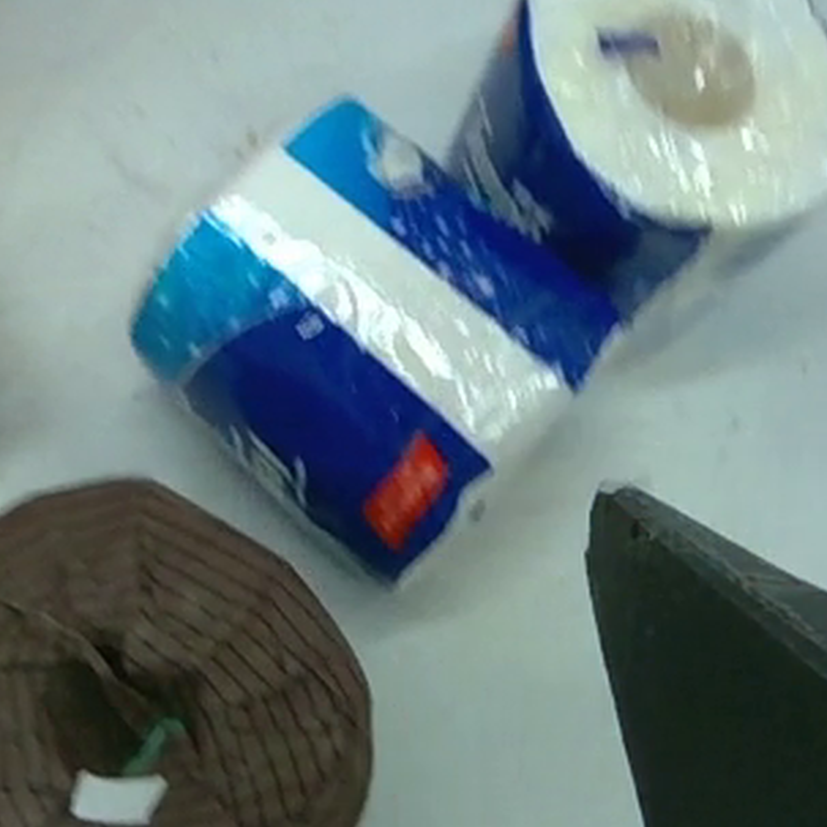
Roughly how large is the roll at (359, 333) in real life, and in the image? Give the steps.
True size ≈ 10.6 cm
Opposite edges: (204, 210), (514, 456)
Apparent size = √((514 − 204)² + (456 − 210)²) = 396 px
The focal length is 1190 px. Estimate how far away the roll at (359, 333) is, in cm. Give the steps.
Distance from the camera = focal length × true size ÷ apparent size = 1190 × 10.6 ÷ 396 = 31.9 cm
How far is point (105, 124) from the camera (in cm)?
44.5
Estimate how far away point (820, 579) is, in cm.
40.8
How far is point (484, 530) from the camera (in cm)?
40.2
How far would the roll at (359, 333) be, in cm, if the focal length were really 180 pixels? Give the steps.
Distance from the camera = focal length × true size ÷ apparent size = 180 × 10.6 ÷ 396 = 4.8 cm
